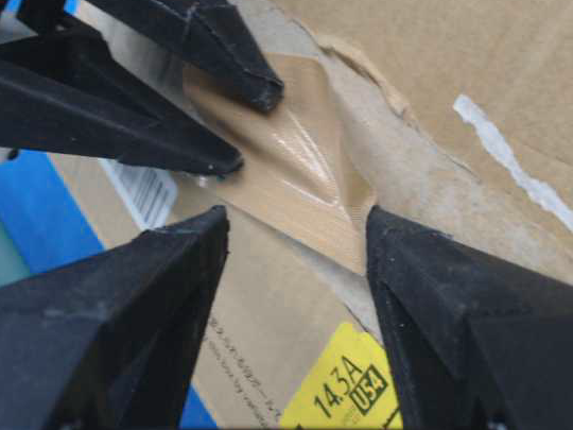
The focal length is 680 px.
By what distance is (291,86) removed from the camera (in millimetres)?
178

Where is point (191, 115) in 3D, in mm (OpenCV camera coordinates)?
(-29, -30, 206)

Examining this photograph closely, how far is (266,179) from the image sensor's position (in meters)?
0.185

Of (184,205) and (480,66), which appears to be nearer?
(480,66)

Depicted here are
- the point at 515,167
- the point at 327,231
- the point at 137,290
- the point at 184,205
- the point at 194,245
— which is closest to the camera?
the point at 137,290

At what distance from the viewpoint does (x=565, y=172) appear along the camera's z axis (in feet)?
0.441

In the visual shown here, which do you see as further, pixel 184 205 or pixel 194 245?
pixel 184 205

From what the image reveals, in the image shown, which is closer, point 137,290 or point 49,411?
point 49,411

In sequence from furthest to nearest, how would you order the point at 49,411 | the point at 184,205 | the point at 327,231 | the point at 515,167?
the point at 184,205
the point at 327,231
the point at 515,167
the point at 49,411

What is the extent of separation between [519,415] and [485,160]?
3.50 inches

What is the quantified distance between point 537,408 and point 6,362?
0.052m

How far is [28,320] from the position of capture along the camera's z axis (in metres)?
0.073

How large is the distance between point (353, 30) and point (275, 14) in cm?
2.7

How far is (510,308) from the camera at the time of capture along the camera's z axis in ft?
0.264

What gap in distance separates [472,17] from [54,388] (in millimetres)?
117

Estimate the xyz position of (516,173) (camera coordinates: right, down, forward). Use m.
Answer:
(0.048, -0.009, 0.141)

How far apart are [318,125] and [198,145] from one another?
0.102 feet

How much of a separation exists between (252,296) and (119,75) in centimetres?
7.4

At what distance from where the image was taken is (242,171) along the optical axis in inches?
7.48

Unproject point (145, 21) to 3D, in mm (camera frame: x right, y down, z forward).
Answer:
(-33, -45, 157)

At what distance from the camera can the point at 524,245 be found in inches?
5.52

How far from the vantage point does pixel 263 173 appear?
186mm

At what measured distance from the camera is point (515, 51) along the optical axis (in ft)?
0.456
